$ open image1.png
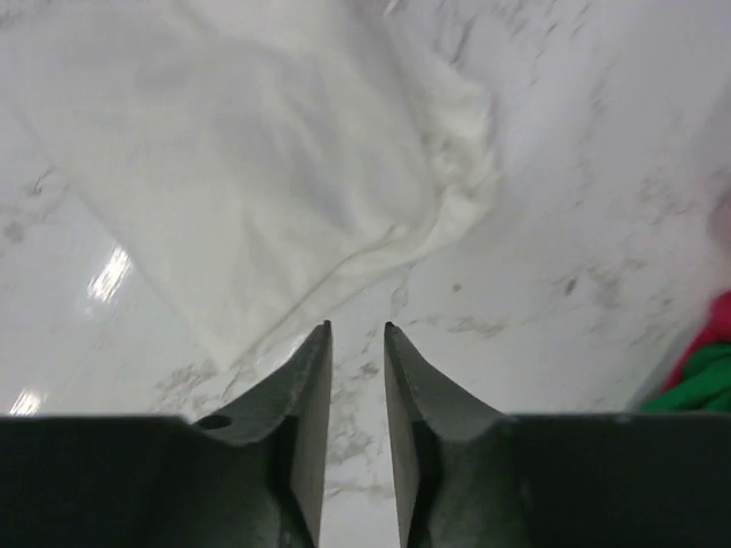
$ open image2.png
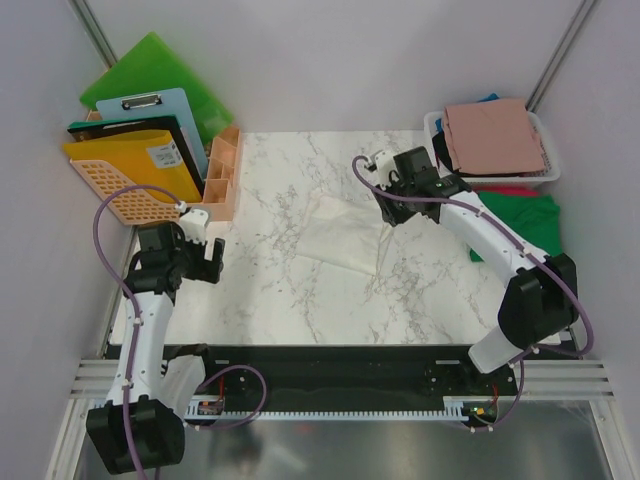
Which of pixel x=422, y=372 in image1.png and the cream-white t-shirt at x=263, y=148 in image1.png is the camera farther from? The cream-white t-shirt at x=263, y=148 in image1.png.
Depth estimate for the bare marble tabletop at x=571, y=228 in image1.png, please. Approx. 30 cm.
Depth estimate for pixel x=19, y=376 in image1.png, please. Approx. 30 cm.
